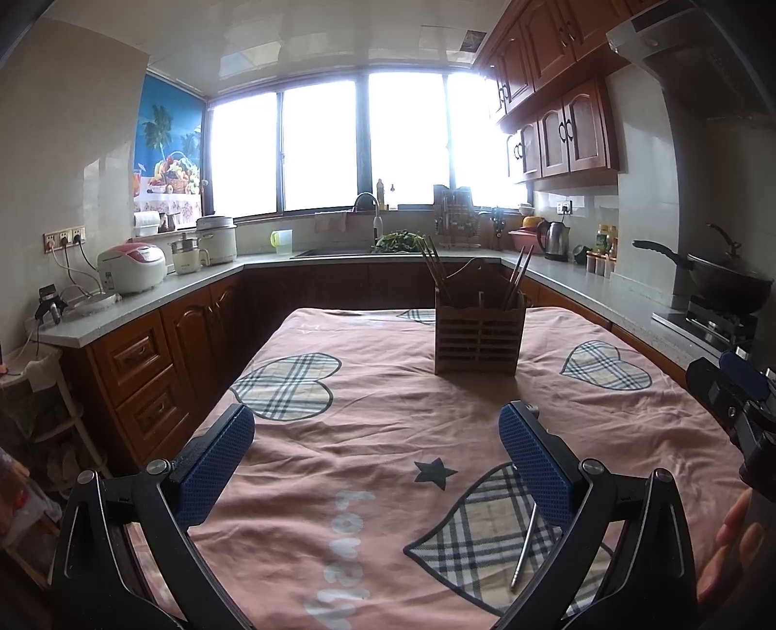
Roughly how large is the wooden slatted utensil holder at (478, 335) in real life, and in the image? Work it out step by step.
True size ≈ 18.8 cm
Edges: (479, 372), (481, 259)
Apparent size = sqrt((481 - 479)^2 + (372 - 259)^2) = 113 px
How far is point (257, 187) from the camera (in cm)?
212.8
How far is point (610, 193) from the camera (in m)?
1.062
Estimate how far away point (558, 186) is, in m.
1.503
